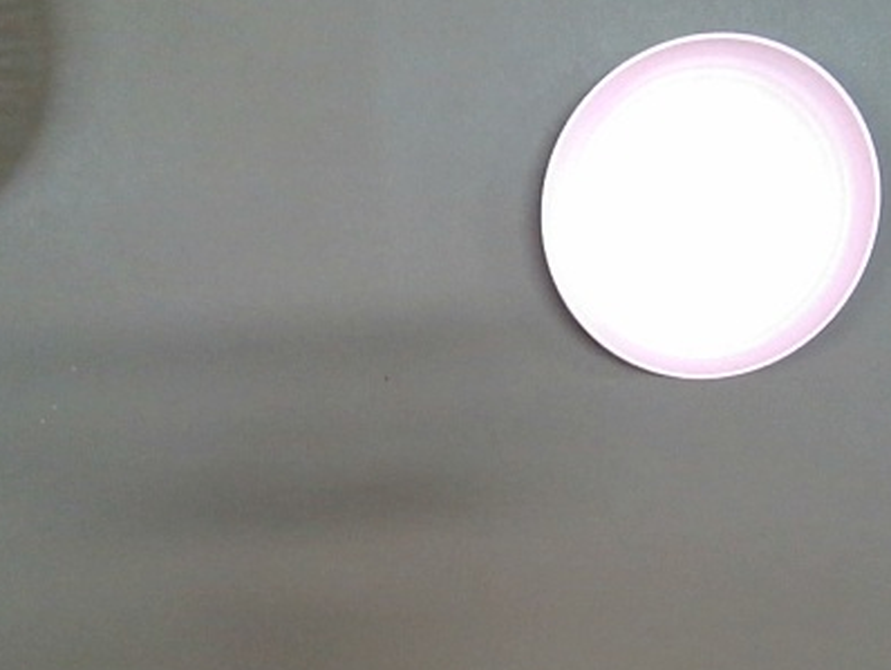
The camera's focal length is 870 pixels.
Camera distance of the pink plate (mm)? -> approx. 514mm
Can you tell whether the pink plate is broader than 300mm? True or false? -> false
